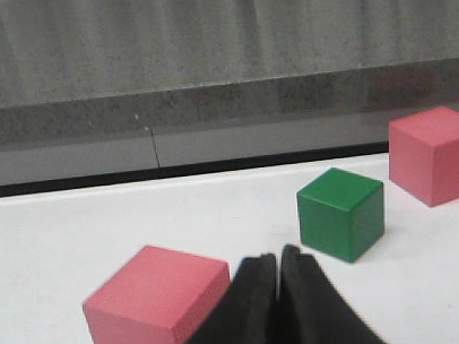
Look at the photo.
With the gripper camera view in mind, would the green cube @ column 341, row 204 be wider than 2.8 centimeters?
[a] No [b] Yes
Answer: b
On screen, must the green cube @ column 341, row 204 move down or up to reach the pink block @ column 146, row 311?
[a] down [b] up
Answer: a
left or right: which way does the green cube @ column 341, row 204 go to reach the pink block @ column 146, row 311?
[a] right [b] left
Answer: b
